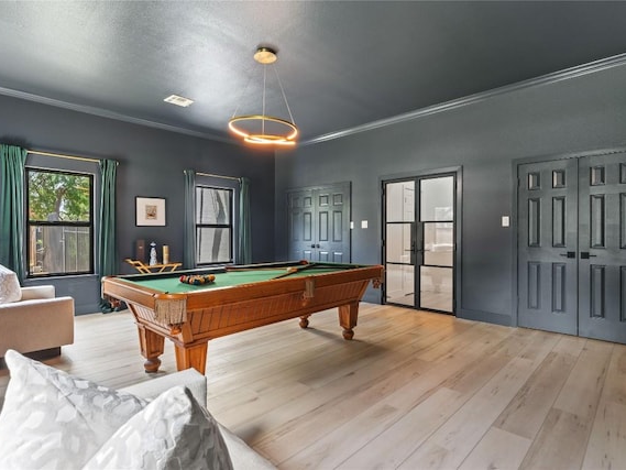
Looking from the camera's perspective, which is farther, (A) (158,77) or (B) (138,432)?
(A) (158,77)

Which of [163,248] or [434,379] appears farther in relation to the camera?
[163,248]

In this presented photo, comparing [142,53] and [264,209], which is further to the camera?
[264,209]

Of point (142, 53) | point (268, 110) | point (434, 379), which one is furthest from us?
point (268, 110)

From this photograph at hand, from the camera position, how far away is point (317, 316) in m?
4.96

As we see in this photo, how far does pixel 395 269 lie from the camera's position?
556 cm

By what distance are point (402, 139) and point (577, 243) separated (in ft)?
8.95

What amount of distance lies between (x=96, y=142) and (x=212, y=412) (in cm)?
455

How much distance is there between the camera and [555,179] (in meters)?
3.96

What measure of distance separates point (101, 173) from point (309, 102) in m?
3.19

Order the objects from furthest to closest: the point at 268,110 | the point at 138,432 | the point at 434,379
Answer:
the point at 268,110 > the point at 434,379 > the point at 138,432

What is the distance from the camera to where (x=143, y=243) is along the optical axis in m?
5.57

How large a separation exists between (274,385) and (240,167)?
16.2 feet

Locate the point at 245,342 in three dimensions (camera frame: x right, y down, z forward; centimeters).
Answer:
(-71, 115, 377)

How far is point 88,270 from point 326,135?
172 inches

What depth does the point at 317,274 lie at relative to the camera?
3.32 meters

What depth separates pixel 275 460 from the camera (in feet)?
6.06

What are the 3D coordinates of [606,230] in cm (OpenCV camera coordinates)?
(311, -5, 361)

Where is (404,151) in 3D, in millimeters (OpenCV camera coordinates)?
(1414, -1291, 5369)

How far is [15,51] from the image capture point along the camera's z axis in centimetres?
350

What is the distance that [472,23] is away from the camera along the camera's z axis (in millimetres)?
2944

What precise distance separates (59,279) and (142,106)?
8.62 feet

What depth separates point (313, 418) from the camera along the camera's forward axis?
88.6 inches
